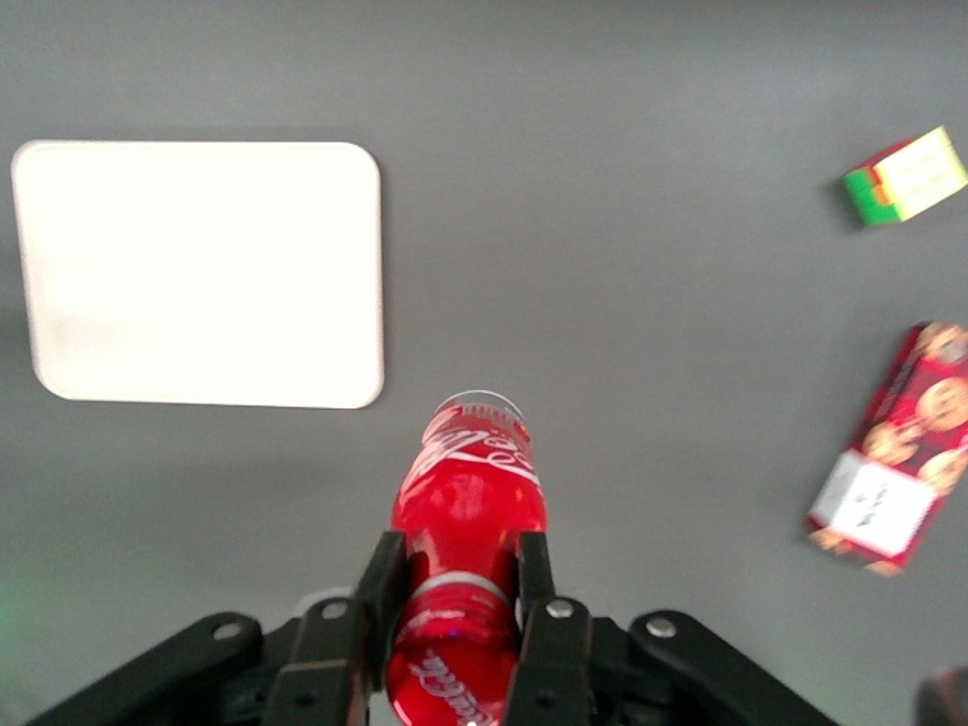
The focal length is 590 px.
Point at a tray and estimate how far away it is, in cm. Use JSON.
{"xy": [198, 273], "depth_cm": 60.1}
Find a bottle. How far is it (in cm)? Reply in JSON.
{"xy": [465, 521], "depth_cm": 16.3}
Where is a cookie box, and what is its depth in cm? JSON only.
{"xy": [896, 454], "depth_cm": 55.6}
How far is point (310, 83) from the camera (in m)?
0.568
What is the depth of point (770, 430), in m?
0.598
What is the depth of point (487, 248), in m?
0.585
